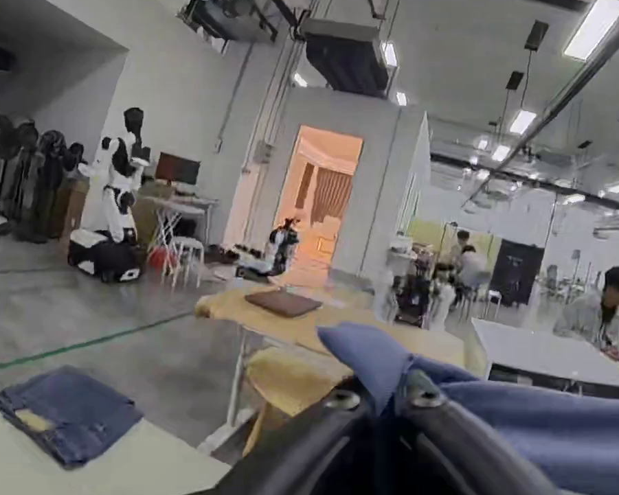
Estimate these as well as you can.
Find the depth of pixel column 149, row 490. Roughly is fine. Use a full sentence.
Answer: In camera coordinates, pixel column 149, row 490 has a depth of 0.6 meters.
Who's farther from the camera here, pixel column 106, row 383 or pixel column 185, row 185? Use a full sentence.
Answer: Comparing how far pixel column 106, row 383 and pixel column 185, row 185 are from the camera, the farther is pixel column 185, row 185.
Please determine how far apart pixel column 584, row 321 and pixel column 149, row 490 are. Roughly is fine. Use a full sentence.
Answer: The Euclidean distance from pixel column 584, row 321 to pixel column 149, row 490 measures 2.5 meters.
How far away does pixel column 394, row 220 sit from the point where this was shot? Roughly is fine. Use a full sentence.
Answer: Pixel column 394, row 220 is at a depth of 6.1 meters.
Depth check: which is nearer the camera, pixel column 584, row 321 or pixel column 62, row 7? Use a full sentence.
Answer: In this photo, of pixel column 584, row 321 and pixel column 62, row 7, the one closer to the camera is pixel column 584, row 321.
